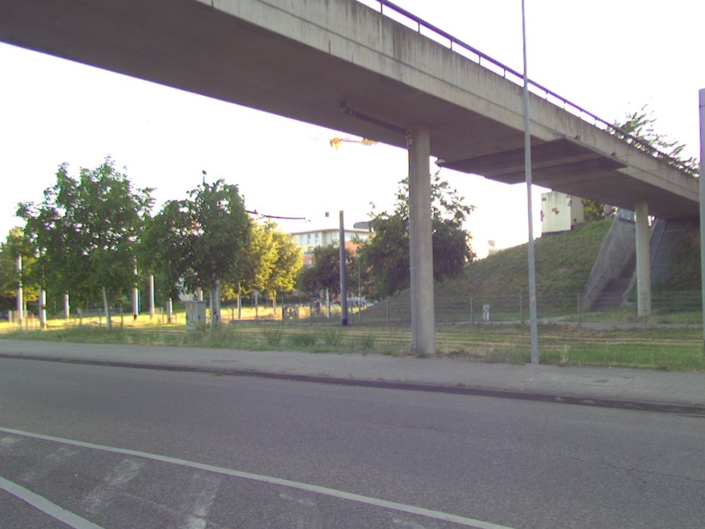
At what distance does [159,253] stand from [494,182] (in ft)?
43.1

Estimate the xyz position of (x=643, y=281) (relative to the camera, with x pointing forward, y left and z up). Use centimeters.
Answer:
(2948, -1439, -79)

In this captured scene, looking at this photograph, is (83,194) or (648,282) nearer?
(83,194)

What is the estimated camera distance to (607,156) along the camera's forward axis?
20275mm

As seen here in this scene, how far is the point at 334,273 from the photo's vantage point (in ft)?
132

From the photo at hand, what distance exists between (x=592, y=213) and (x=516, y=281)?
58.0 ft

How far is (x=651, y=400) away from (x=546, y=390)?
5.21ft

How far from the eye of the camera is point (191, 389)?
11351 millimetres

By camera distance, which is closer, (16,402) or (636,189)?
(16,402)

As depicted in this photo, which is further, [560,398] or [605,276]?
[605,276]

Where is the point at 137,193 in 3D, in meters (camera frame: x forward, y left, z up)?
(29.41, 10.00, 3.19)

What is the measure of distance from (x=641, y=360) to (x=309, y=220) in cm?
2191

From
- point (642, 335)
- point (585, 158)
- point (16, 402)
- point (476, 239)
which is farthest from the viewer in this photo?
point (476, 239)

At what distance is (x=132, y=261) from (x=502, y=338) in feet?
51.4

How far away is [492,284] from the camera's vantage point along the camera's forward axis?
1637 inches

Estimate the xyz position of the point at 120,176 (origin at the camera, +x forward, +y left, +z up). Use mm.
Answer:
(28850, 10565, 3878)

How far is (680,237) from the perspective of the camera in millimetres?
36278

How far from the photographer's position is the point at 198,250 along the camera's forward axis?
21.9 metres

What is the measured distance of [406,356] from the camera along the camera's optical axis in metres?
15.2

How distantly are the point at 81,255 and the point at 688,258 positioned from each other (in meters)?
32.4

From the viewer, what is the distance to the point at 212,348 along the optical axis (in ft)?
64.1

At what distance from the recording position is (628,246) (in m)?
42.4

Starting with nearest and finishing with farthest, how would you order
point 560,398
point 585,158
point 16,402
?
point 560,398, point 16,402, point 585,158
